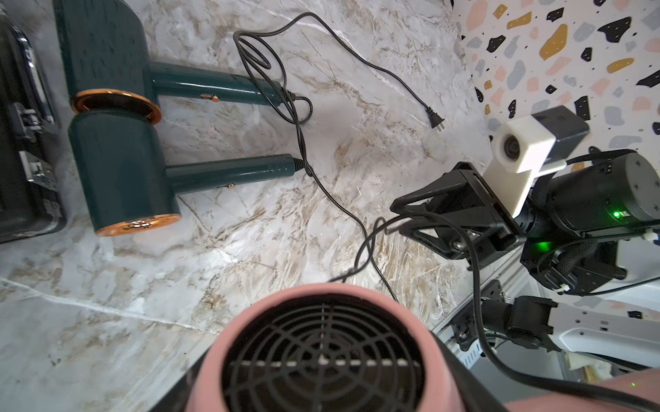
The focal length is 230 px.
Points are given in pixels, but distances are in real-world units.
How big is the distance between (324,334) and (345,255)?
1.087ft

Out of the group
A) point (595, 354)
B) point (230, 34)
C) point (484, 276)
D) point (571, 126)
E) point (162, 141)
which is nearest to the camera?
point (571, 126)

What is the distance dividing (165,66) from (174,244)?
201 millimetres

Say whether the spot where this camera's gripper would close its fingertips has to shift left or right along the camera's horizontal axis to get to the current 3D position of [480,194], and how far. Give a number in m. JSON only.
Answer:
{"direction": "right", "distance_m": 0.154}

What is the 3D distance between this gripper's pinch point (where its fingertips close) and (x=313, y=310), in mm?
20

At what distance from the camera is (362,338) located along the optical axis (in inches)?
3.02

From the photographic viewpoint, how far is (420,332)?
2.79 inches

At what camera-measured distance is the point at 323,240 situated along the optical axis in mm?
390

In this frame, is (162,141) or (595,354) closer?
(162,141)

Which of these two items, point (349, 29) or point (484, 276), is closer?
point (349, 29)

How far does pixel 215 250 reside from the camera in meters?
0.315

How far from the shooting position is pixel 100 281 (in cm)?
26.0

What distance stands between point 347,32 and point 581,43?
1.716ft

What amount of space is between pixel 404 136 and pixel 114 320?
54.8 cm

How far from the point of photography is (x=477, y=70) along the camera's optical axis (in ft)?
2.216

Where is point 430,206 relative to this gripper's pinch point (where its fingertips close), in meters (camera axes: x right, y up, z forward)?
(0.119, 0.059, 0.169)

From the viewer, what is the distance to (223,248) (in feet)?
1.050

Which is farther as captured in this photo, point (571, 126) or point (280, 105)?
point (280, 105)

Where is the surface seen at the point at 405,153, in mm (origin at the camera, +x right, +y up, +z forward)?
(170, 121, 497)

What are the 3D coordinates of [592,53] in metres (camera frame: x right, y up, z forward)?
(0.579, 0.329, 0.504)

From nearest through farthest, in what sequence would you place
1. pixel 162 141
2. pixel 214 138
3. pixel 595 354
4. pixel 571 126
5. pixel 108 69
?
pixel 571 126 → pixel 108 69 → pixel 162 141 → pixel 214 138 → pixel 595 354

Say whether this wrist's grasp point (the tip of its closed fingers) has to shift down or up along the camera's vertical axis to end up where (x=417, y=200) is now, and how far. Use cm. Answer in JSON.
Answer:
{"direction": "up", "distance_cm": 6.4}

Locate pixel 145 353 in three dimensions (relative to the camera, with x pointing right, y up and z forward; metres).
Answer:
(-0.212, -0.154, 0.272)

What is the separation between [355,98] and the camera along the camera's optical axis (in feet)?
1.482

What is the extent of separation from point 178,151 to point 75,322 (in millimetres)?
210

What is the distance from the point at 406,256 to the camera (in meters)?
0.471

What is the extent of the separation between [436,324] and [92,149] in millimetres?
599
